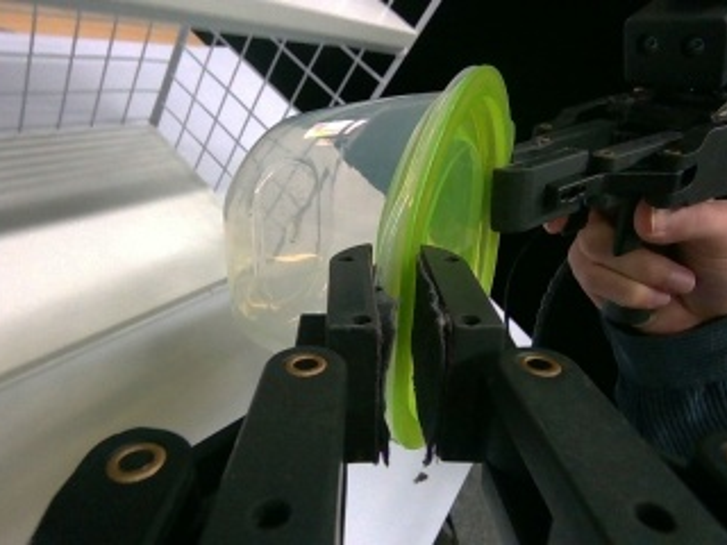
Which is nearer in depth, the spot at pixel 67,278 or the spot at pixel 166,273? Answer: the spot at pixel 67,278
distance from camera to the spot at pixel 19,244? Answer: 260 millimeters
Work out how far the spot at pixel 207,162 is from the camera's viewpoint. Answer: 427 millimeters
From the camera's point of view, is the spot at pixel 480,135 more than 300 millimeters away? Answer: no
Distance between the spot at pixel 207,162 and the spot at pixel 57,430 please Answer: 264 millimeters
Distance of the spot at pixel 57,430 from the lens? Answer: 227 millimeters
Find the depth of the spot at pixel 448,369. Answer: 78 millimeters
